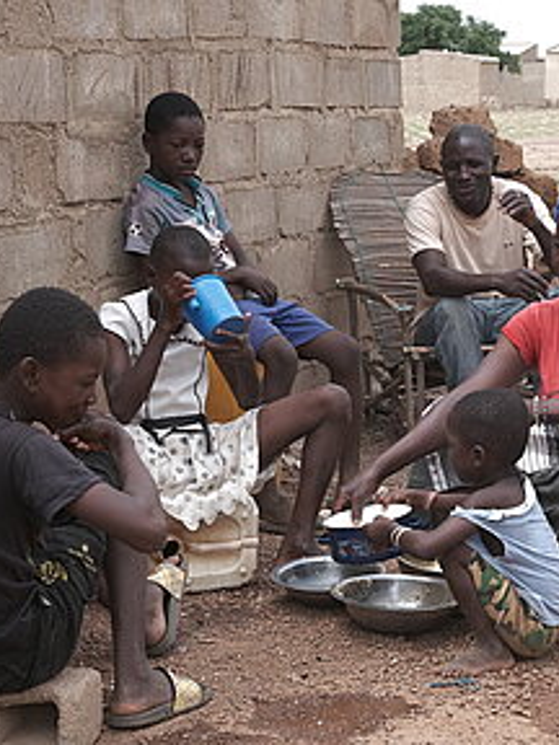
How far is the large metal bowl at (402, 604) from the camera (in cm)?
485.5
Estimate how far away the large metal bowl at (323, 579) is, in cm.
518.0
